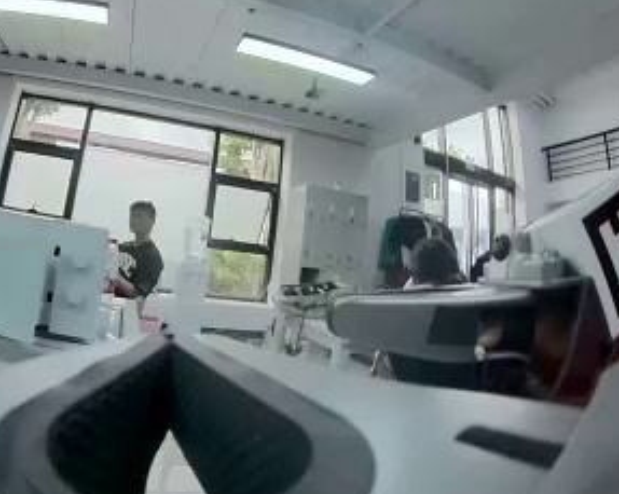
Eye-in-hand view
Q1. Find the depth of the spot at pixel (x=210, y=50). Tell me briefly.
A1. Estimated at 2.59 metres.

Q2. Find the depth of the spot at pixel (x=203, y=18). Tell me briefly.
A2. Estimated at 2.12 metres.

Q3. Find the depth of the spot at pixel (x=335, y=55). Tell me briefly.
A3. Estimated at 2.78 metres.

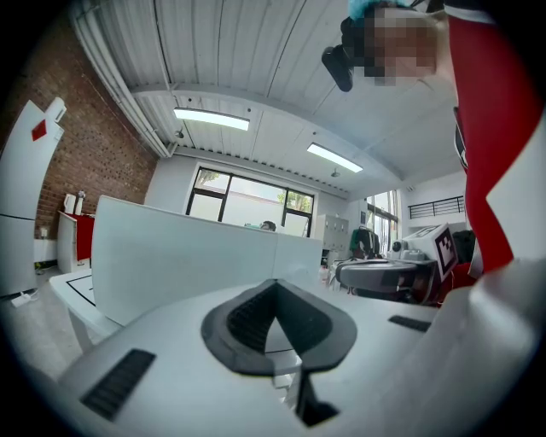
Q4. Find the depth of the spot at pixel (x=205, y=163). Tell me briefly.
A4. Estimated at 2.83 metres.

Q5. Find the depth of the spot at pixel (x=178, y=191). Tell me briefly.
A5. Estimated at 2.58 metres.

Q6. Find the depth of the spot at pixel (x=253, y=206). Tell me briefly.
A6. Estimated at 3.32 metres.

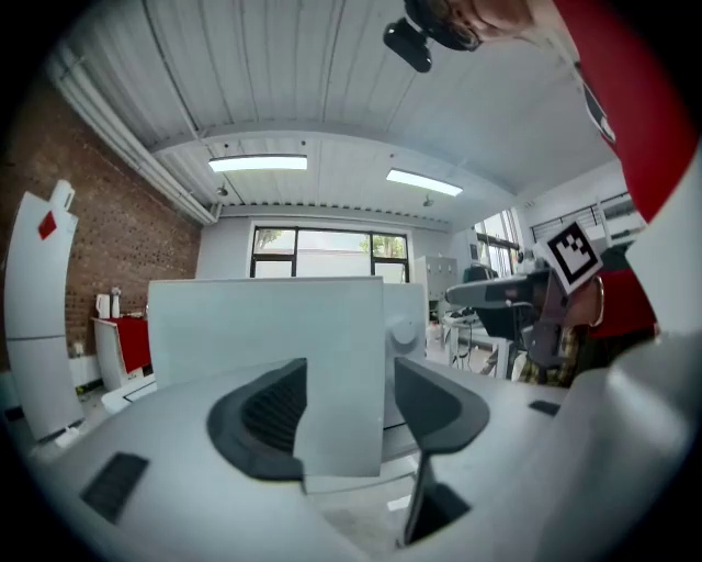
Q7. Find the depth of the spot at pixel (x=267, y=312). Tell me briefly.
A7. Estimated at 0.16 metres.

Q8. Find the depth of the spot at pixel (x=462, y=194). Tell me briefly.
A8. Estimated at 2.53 metres.

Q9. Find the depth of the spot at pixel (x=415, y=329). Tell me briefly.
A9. Estimated at 0.23 metres.

